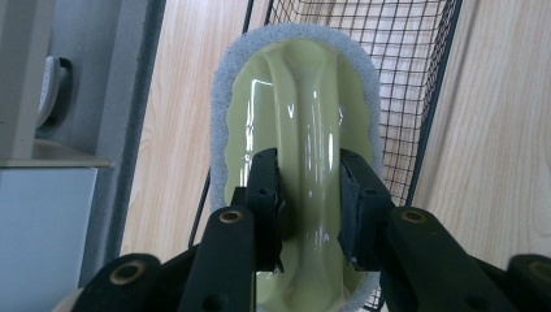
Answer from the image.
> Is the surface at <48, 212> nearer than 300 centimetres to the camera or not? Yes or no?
yes
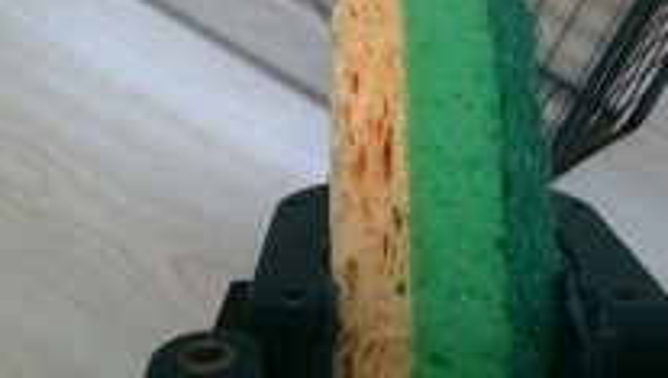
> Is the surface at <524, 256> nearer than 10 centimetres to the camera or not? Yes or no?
yes
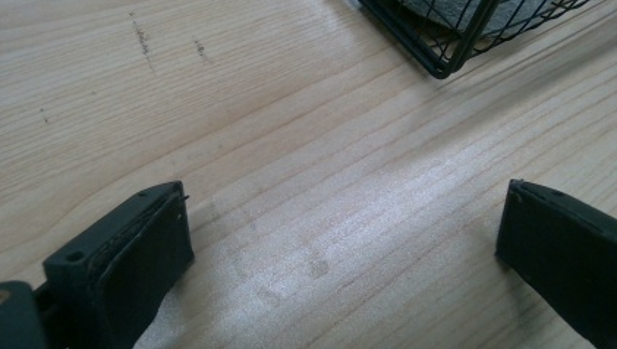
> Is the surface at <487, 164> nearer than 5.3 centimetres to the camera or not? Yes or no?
no
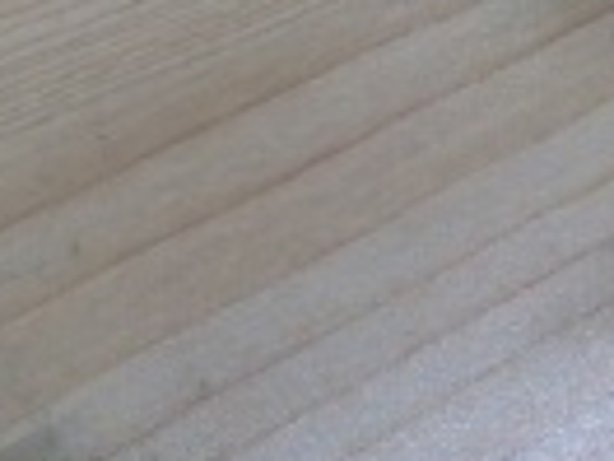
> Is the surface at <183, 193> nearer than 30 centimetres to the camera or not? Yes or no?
yes
